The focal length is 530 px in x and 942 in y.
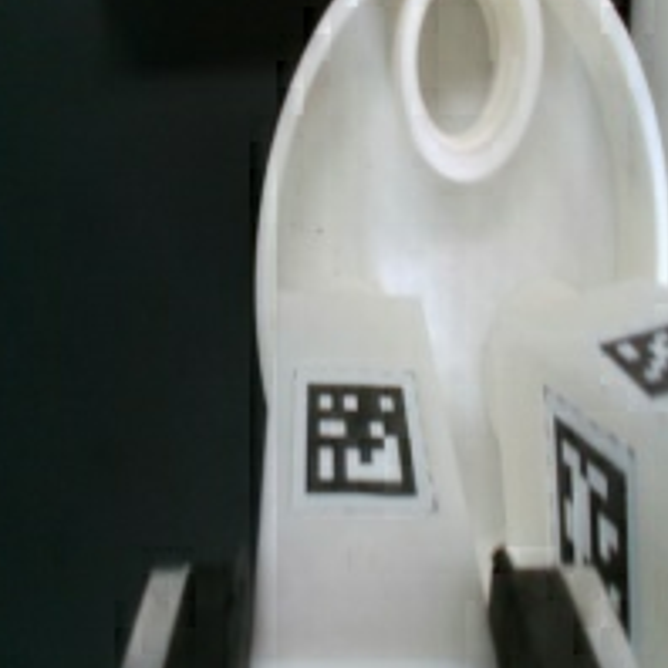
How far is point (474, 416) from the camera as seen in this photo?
6.12 inches

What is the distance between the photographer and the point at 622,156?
13.9 cm

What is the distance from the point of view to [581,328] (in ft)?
0.378

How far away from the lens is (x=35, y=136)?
0.157 m

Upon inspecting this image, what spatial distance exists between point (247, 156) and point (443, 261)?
5.9 centimetres

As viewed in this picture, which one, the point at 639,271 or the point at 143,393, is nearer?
the point at 639,271

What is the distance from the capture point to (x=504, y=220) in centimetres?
14.8

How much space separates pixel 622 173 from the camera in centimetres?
14.1

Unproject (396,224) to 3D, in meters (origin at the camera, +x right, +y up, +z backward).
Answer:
(0.017, 0.017, -0.149)

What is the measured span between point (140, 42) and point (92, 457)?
7.4cm

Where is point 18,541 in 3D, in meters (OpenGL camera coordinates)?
(-0.103, -0.038, -0.175)

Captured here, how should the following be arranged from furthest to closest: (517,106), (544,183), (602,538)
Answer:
(544,183) → (517,106) → (602,538)

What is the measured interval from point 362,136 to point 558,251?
5.8cm

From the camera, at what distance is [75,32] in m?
0.152

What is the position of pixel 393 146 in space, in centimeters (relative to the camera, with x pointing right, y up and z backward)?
(1.6, 2.9, -14.5)

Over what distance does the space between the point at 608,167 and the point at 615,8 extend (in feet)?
0.082

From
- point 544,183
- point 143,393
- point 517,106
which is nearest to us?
point 517,106

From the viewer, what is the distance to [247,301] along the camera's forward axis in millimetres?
162

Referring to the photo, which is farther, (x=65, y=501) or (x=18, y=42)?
(x=65, y=501)

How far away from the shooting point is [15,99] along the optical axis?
0.155 m

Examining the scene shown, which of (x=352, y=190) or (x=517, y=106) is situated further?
(x=352, y=190)

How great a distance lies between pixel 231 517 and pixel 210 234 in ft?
0.171

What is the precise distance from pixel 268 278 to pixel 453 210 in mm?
53
